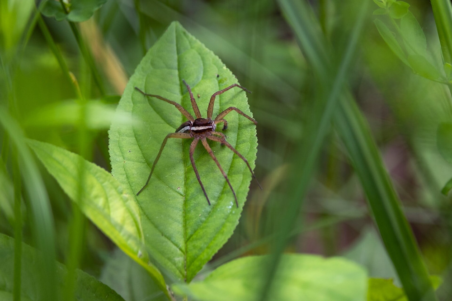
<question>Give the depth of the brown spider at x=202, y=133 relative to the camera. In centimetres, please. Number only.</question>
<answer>16.1</answer>
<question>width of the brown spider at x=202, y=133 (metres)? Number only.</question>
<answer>0.041</answer>
